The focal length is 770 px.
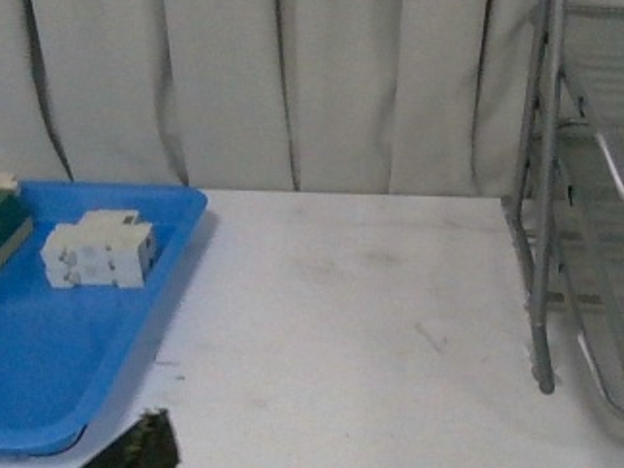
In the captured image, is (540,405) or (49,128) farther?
(49,128)

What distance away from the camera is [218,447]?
466mm

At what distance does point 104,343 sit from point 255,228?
0.651 ft

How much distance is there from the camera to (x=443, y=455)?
452 millimetres

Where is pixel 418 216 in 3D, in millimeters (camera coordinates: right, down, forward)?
(102, -16, 723)

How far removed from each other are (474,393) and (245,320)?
18.2 centimetres

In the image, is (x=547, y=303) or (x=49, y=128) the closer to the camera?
(x=547, y=303)

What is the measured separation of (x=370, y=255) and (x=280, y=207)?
124mm

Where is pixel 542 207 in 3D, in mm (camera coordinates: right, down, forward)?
(156, -18, 510)

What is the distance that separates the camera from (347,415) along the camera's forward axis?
1.598 ft

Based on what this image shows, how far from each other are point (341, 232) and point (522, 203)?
0.18 meters

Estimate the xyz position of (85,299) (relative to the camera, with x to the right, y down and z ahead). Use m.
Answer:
(-0.174, 0.051, 0.611)

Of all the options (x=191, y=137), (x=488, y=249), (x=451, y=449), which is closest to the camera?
(x=451, y=449)

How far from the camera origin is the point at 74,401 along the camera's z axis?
1.663 ft

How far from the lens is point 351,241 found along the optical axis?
685 mm

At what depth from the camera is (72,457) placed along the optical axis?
0.46 m

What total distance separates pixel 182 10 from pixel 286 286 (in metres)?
0.25

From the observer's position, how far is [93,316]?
589 mm

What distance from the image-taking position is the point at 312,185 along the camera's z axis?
76.7 cm

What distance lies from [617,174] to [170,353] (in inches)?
12.73

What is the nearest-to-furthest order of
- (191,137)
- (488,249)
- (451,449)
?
(451,449) < (488,249) < (191,137)

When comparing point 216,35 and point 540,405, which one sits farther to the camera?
point 216,35

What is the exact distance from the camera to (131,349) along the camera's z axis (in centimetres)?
51.1
